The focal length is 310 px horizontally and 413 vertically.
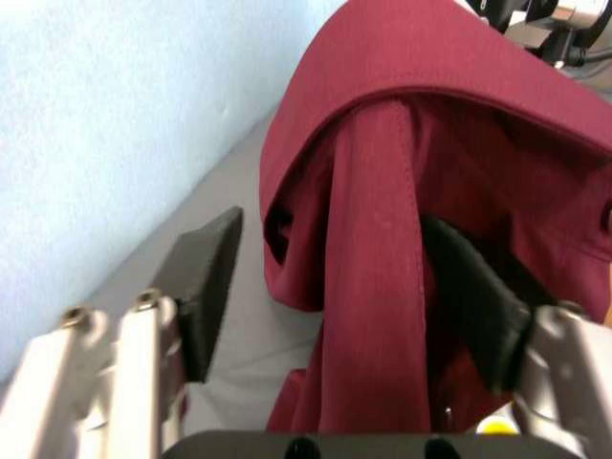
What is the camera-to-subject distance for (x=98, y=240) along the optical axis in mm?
561

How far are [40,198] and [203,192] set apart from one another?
0.898ft

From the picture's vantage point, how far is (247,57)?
670 mm

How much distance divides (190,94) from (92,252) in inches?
11.25

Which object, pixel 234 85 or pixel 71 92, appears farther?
pixel 234 85

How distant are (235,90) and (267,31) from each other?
0.401 ft

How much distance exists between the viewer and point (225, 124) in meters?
0.686

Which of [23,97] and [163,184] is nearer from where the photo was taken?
[23,97]

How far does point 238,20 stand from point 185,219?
12.67 inches

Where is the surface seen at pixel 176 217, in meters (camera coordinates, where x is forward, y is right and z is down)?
(0.644, -0.265, -0.022)

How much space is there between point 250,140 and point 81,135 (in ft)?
1.090

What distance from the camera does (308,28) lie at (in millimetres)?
766

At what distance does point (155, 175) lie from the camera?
60.2 centimetres

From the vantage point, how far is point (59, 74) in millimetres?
437

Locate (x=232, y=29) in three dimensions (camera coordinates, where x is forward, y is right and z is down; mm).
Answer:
(619, -142, -305)

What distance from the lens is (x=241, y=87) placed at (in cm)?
68.3

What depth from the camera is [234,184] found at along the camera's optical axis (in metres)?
0.667

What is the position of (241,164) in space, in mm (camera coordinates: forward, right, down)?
(689, -138, -111)

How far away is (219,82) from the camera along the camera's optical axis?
63.9 cm

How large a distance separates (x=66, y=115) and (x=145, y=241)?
8.82 inches
